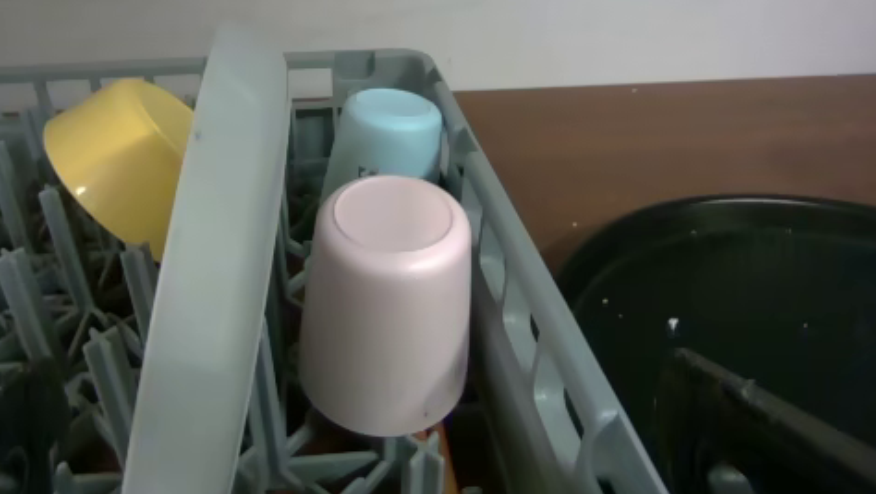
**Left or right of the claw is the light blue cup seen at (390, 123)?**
Right

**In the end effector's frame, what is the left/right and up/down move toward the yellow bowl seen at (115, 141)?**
Left by 12 cm and down by 4 cm

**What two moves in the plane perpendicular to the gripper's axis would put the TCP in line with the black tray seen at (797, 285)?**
Right by 26 cm and down by 15 cm

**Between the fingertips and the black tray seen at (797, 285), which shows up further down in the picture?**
The fingertips

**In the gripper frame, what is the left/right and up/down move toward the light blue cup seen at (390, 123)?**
Right by 1 cm and down by 5 cm

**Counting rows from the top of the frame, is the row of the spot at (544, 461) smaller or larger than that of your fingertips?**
Larger

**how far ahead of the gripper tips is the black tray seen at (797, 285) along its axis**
22 cm

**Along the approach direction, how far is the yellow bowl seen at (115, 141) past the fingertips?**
20 cm

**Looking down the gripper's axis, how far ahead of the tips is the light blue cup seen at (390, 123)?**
23 cm

